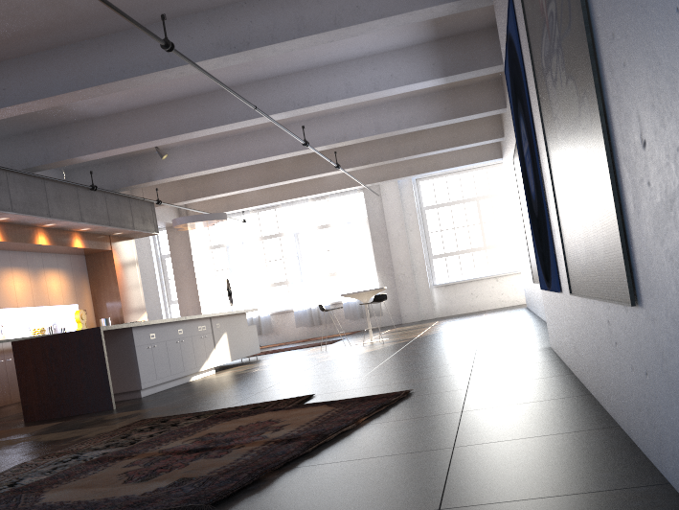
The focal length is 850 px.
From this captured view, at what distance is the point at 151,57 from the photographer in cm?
896

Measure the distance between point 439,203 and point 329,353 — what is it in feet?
32.4

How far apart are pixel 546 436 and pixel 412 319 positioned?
18744 millimetres

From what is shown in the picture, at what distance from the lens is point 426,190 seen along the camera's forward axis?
2299 centimetres

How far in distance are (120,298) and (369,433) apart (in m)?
11.4

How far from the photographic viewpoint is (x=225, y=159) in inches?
585

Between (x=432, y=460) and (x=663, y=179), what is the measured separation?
1.95 meters

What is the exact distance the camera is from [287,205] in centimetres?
2337

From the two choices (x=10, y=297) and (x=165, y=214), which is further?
(x=165, y=214)

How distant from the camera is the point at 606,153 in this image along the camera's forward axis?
9.28 feet

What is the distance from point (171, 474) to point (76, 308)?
37.3 ft

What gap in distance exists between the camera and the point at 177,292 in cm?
2086

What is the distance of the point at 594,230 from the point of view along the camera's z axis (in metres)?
3.53

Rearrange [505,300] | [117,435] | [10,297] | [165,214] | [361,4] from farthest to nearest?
[505,300] > [165,214] > [10,297] > [361,4] > [117,435]

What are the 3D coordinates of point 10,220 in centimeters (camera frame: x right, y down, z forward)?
(-468, -50, 1197)

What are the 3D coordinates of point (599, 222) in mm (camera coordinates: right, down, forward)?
(1009, -123, 3343)

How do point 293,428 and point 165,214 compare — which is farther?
point 165,214

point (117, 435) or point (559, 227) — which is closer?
point (559, 227)

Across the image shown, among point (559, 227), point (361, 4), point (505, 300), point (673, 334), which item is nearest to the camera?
point (673, 334)

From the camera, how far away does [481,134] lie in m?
16.9

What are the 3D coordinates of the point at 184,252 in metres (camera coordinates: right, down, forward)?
(-3.83, -0.06, 20.87)

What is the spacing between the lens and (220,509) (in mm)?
3402

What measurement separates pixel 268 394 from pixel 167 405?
1.29m
